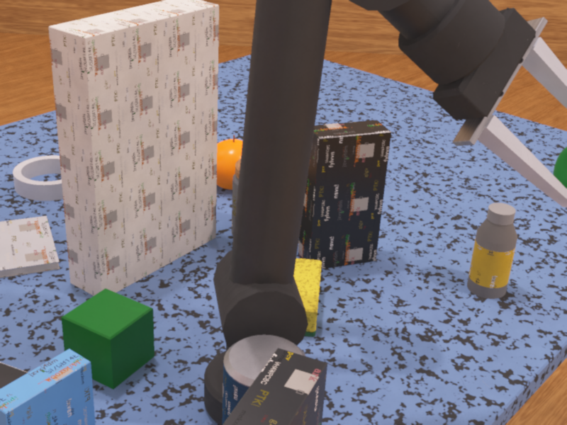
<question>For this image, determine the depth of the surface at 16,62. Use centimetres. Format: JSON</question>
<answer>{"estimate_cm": 387.2}</answer>
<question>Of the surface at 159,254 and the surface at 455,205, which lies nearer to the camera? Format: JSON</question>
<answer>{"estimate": "surface at 159,254"}</answer>
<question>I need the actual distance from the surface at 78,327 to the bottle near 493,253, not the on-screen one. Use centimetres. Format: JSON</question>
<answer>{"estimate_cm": 46.3}</answer>
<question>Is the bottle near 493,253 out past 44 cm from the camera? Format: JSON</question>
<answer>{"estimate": true}</answer>
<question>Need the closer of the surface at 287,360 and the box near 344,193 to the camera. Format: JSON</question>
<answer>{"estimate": "surface at 287,360"}</answer>
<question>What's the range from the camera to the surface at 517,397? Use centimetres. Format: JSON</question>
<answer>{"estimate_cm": 80.4}</answer>
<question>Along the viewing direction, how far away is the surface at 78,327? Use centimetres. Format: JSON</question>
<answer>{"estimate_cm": 76.7}</answer>
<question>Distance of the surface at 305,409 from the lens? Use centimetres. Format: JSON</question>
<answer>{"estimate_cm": 51.5}</answer>
